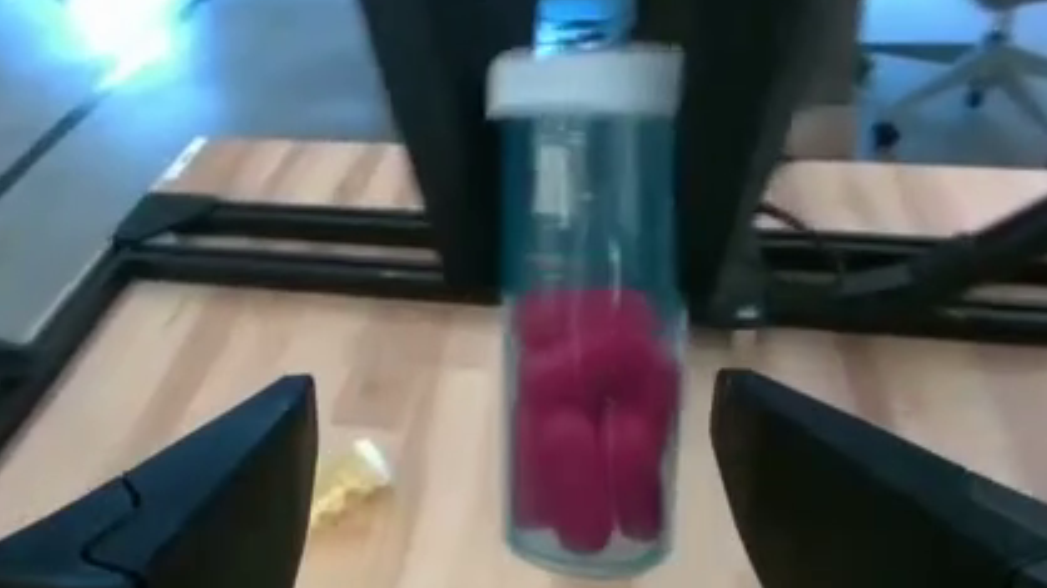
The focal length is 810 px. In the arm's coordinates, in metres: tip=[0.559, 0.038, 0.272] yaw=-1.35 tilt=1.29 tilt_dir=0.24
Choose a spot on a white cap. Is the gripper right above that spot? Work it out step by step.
White cap: at (607, 81)
Spot straight below the gripper: (514, 409)
Error right in the picture ≈ 0.011 m
Error up in the picture ≈ 0.005 m
Picture right, in the arm's axes = (cos(yaw), sin(yaw)) = (cos(-1.35), sin(-1.35)) = (0.219, -0.976)
Picture up, in the arm's axes = (-sin(yaw), cos(yaw)) = (0.976, 0.219)
Move = error right × picture right + error up × picture up = 0.011 × (0.219, -0.976) + 0.005 × (0.976, 0.219) = (0.007, -0.010) m
Goal = tip + move = (0.559, 0.038) + (0.007, -0.010) = (0.566, 0.028) m
Distance to move = √(0.007² + (-0.010)²) = 0.012 m
Lined up (within 0.02 m)? 0.012 < 0.02, so yes
